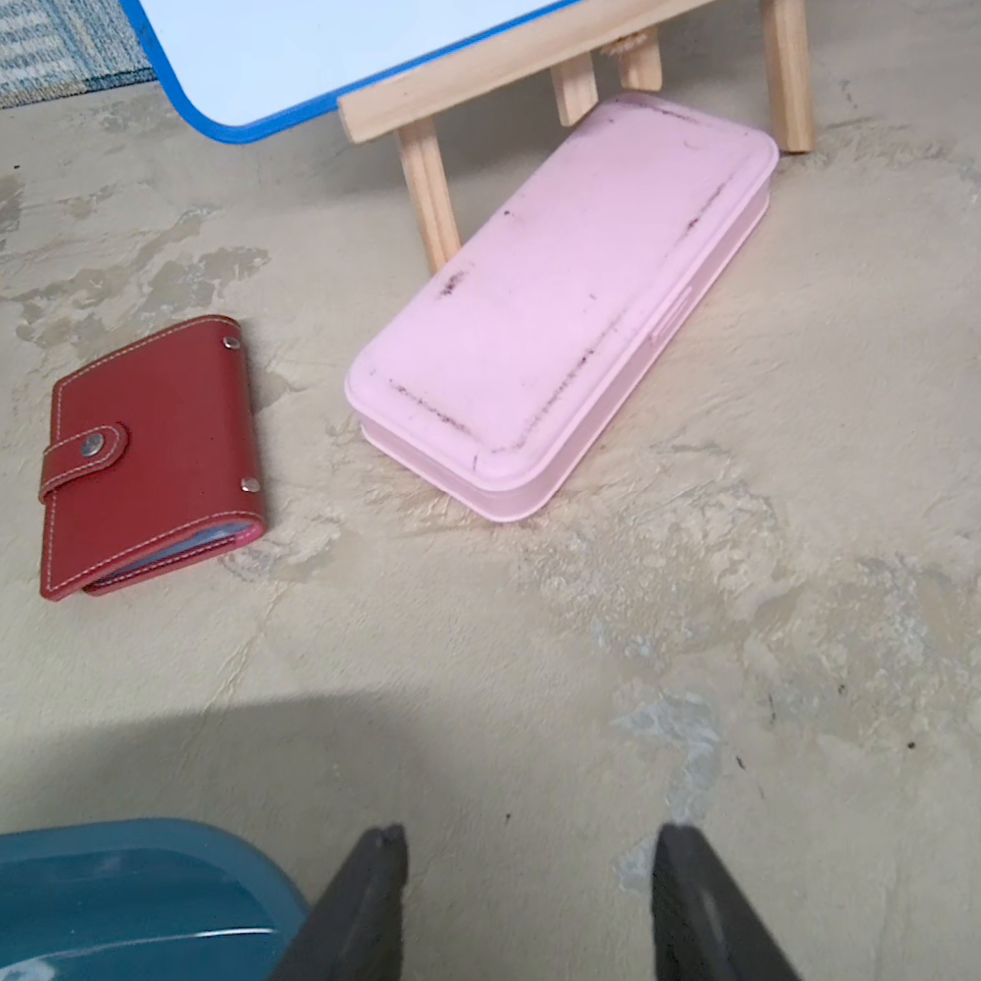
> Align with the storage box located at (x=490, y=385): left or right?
left
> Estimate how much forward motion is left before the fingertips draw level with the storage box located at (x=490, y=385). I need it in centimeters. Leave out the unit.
16.8
